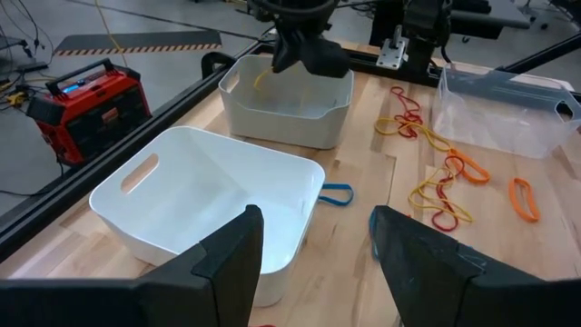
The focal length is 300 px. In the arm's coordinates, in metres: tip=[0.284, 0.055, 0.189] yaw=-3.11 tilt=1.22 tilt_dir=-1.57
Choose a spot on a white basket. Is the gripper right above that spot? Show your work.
White basket: at (209, 203)
Going straight down, the gripper lands: below the image
Gap right in the image: about -0.102 m
Gap up in the image: about 0.176 m
Image right, in the arm's axes = (cos(yaw), sin(yaw)) = (cos(-3.11), sin(-3.11)) = (-1.000, -0.032)
Image up, in the arm's axes = (-sin(yaw), cos(yaw)) = (0.032, -1.000)
Move = gap right * image right + gap up * image up = -0.102 * (-1.000, -0.032) + 0.176 * (0.032, -1.000) = (0.108, -0.173) m
New position = tip + move = (0.284, 0.055) + (0.108, -0.173) = (0.392, -0.118) m
Length of the move = sqrt(0.108^2 + (-0.173)^2) = 0.204 m
Lined up (within 0.02 m)? 0.204 >= 0.02, so no
